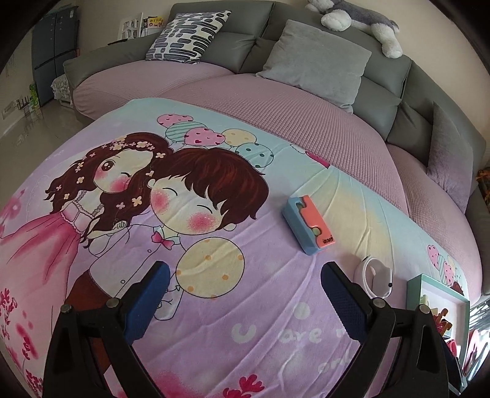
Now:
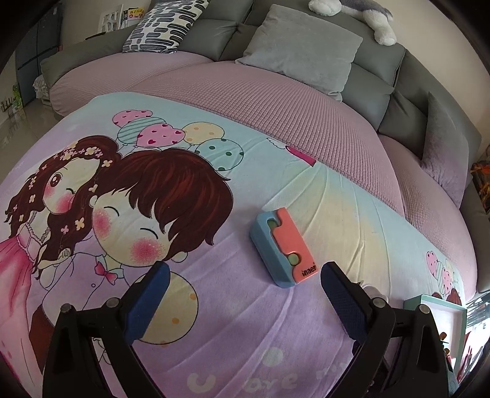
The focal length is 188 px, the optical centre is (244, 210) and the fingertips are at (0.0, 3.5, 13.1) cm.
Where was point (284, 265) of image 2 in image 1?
[309, 234]
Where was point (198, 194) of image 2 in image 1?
[242, 183]
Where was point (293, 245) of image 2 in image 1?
[316, 221]
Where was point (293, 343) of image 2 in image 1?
[318, 300]
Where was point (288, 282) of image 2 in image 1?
[313, 247]
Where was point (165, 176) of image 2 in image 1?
[213, 168]
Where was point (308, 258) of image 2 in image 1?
[327, 231]
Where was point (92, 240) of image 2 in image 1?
[150, 214]
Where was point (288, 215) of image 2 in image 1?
[311, 201]
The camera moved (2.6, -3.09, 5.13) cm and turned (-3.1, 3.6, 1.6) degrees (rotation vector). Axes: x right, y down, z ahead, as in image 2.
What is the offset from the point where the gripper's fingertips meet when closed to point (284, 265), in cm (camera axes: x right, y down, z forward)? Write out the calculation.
In image 1: (309, 234)
Lens distortion: small
Corrected for the turn = (309, 234) rotated by (3.1, -3.6, -1.6) degrees = (296, 222)
Parallax in y = 222 - 265 = -43 px
Pixels from centre = 222 - 210 = 12 px
Depth = (focal length × move down - pixels from centre × move ahead) / parallax = (188 × (-3.09) - 12 × 5.13) / (-43) = (-580.92 - 61.56) / (-43) = -642.48 / (-43) = 14.9 cm
Right of the camera ≈ 3.3 cm
Down from the camera ≈ 4.6 cm
From the fingertips = (right, down, depth) - fingertips = (3.3, 4.6, 14.9) - (0.0, 3.5, 13.1) = (3.3, 1.1, 1.8) cm
Would the fingertips close on that exact spot? no
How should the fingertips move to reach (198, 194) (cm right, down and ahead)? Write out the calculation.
In image 1: (242, 183)
Lens distortion: small
Corrected for the turn = (242, 183) rotated by (3.1, -3.6, -1.6) degrees = (229, 173)
Parallax in x = 229 - 198 = 31 px
Pixels from centre = 229 - 244 = -15 px
Depth = (focal length × move right - pixels from centre × move ahead) / parallax = (188 × 2.6 - (-15) × 5.13) / 31 = (488.8 - (-76.95)) / 31 = 565.75 / 31 = 18.2 cm
Right of the camera = (x - centre x) × depth / focal length = (198 - 244) × 18.2 / 188 = -4.5 cm
Down from the camera = (y - centre y) × depth / focal length = (194 - 210) × 18.2 / 188 = -1.5 cm
From the fingertips = (right, down, depth) - fingertips = (-4.5, -1.5, 18.2) - (0.0, 3.5, 13.1) = (-4.5, -5.0, 5.1) cm
Would the fingertips close on that exact spot? no
